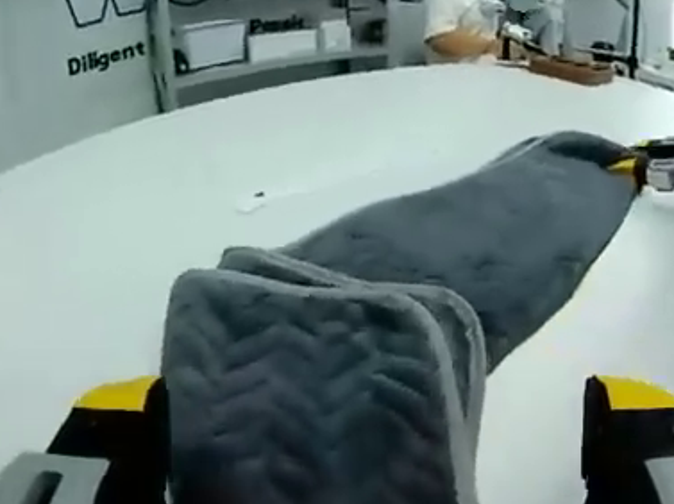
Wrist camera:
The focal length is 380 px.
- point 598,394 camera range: 8.5 cm
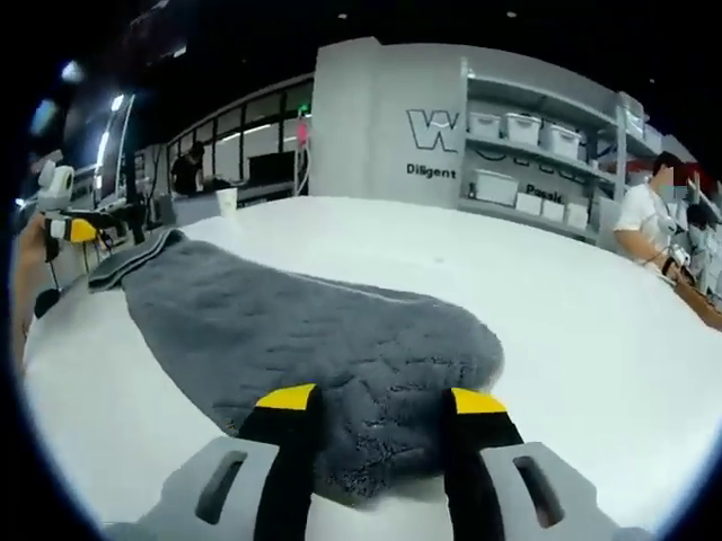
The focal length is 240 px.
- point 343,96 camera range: 204.1 cm
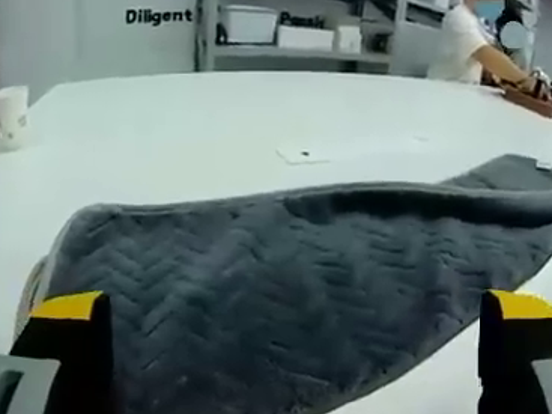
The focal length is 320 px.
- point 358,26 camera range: 242.9 cm
